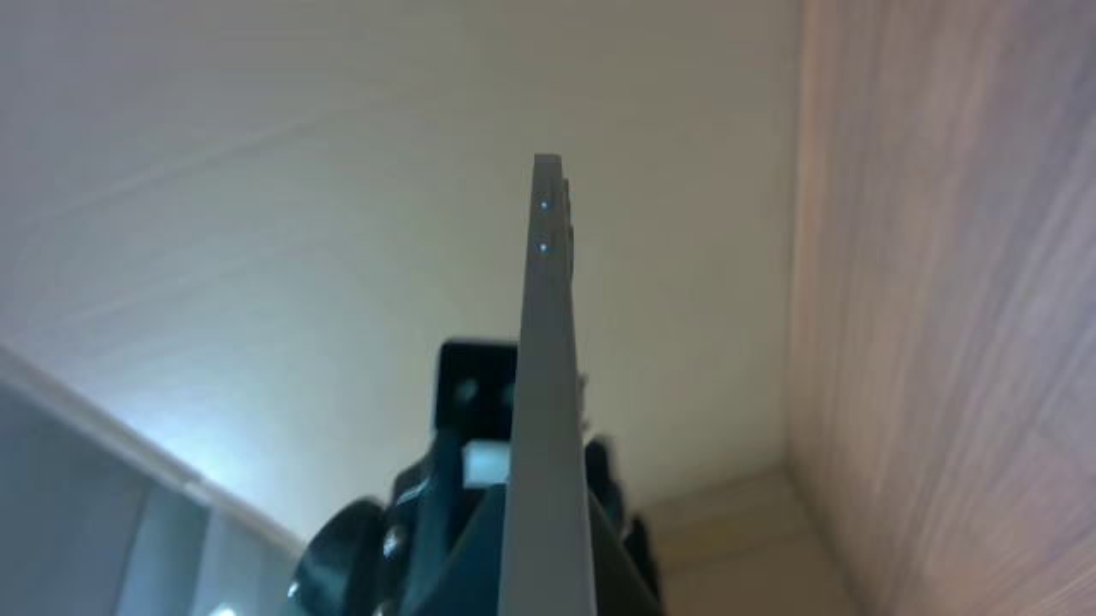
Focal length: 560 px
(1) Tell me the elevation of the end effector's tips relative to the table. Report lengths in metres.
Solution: 0.246 m
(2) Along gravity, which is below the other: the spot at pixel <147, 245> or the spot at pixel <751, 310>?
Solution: the spot at pixel <751, 310>
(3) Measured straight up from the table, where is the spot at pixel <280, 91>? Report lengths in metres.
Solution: 0.383 m
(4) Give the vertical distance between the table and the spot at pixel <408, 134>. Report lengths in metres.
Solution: 0.315 m
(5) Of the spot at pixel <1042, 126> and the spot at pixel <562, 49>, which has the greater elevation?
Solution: the spot at pixel <562, 49>
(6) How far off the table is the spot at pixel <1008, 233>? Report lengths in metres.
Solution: 0.000 m
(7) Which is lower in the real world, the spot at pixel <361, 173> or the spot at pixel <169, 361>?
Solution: the spot at pixel <361, 173>
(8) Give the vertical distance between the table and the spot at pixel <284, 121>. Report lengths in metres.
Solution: 0.393 m
